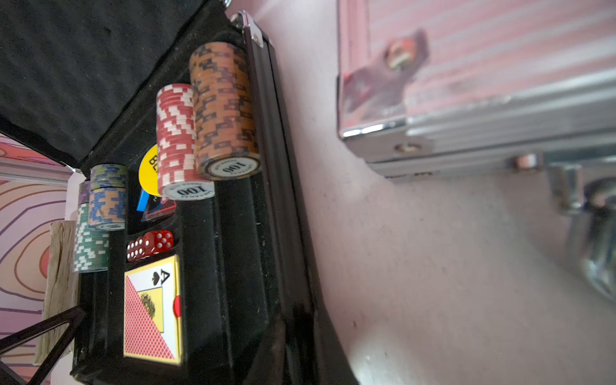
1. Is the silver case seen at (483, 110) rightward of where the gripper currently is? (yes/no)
yes
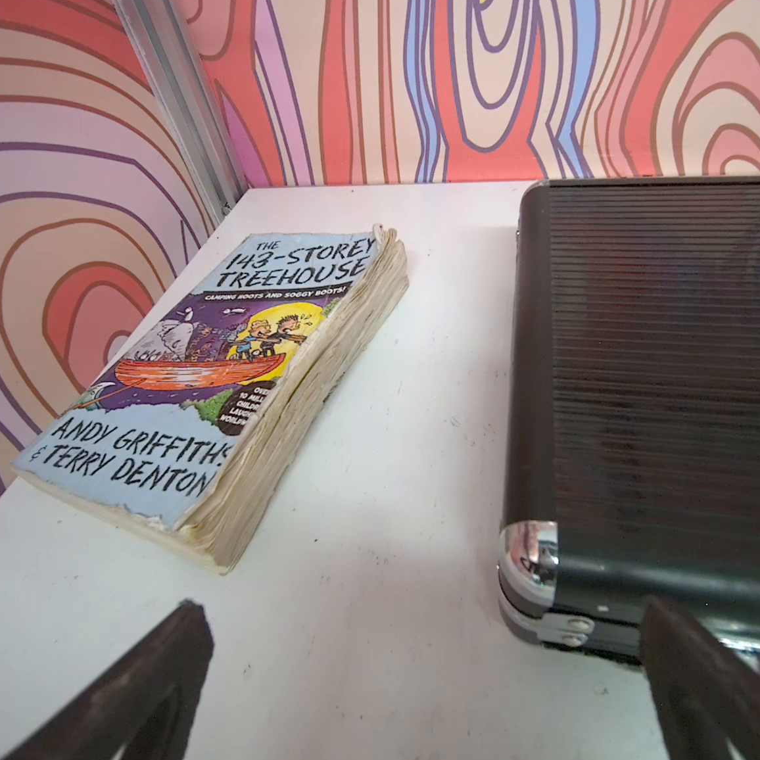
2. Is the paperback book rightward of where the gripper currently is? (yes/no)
no
